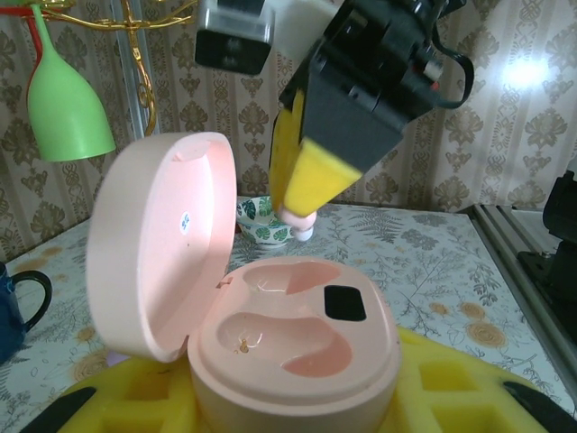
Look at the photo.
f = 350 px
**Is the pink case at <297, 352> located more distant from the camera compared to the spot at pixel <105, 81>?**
no

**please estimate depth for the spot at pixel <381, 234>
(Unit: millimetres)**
596 mm

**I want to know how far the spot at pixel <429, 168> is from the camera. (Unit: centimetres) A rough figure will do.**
71 cm

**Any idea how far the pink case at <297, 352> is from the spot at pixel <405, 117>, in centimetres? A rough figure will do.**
15 cm

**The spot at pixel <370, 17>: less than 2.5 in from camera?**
no

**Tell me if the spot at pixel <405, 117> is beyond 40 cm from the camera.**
no

